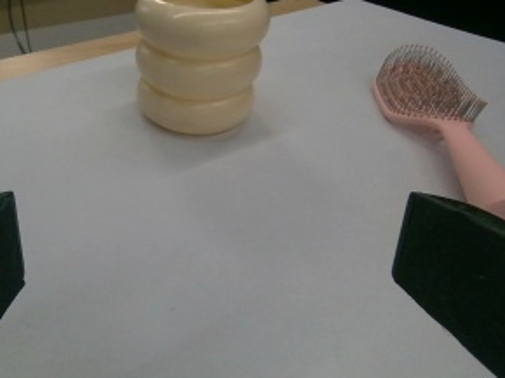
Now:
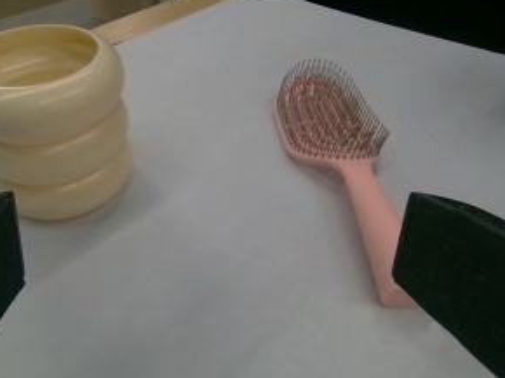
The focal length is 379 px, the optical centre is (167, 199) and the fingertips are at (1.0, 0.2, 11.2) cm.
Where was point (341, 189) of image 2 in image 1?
[437, 147]
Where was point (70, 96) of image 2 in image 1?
[228, 24]
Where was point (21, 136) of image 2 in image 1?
[183, 49]
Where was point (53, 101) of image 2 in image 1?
[214, 25]
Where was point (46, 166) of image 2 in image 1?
[193, 80]
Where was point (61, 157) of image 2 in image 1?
[206, 76]
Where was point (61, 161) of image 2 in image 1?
[205, 79]
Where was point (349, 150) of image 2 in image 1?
[446, 115]
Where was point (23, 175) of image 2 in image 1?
[173, 85]
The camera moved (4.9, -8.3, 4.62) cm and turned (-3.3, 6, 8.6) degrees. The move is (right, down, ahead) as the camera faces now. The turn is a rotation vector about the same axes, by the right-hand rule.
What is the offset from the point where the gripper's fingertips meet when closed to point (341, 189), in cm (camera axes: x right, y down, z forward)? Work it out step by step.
In image 1: (437, 147)
Lens distortion: small
With the camera's turn undone = (437, 147) rotated by (3.3, -6, -8.6) degrees = (373, 94)
Shift in y = 94 − 189 = -95 px
Pixels from centre = 94 − 199 = -105 px
Depth = (focal length × move down − pixels from centre × move ahead) / shift = (379 × (-8.3) − (-105) × 4.62) / (-95) = (-3145.7 − (-485.1)) / (-95) = -2660.6 / (-95) = 28.0 cm
Right of the camera = (x − centre x) × depth / focal length = (341 − 167) × 28.0 / 379 = 12.9 cm
Down from the camera = (y − centre y) × depth / focal length = (189 − 199) × 28.0 / 379 = -0.7 cm
From the fingertips = (right, down, depth) − fingertips = (12.9, -0.7, 28.0) − (1.0, 0.2, 11.2) = (11.9, -0.9, 16.8) cm
If I closed now, would that point be between the fingertips? no
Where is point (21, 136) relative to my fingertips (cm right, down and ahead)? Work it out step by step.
In image 1: (183, 49)
Lens distortion: small
With the camera's turn undone = (183, 49) rotated by (3.3, -6, -8.6) degrees = (118, 25)
Shift in y = 25 − 136 = -111 px
Pixels from centre = 25 − 199 = -174 px
Depth = (focal length × move down − pixels from centre × move ahead) / shift = (379 × (-8.3) − (-174) × 4.62) / (-111) = (-3145.7 − (-803.88)) / (-111) = -2341.82 / (-111) = 21.1 cm
Right of the camera = (x − centre x) × depth / focal length = (21 − 167) × 21.1 / 379 = -8.1 cm
Down from the camera = (y − centre y) × depth / focal length = (136 − 199) × 21.1 / 379 = -3.5 cm
From the fingertips = (right, down, depth) − fingertips = (-8.1, -3.5, 21.1) − (1.0, 0.2, 11.2) = (-9.1, -3.7, 9.9) cm
If I closed now, would that point be between the fingertips? no
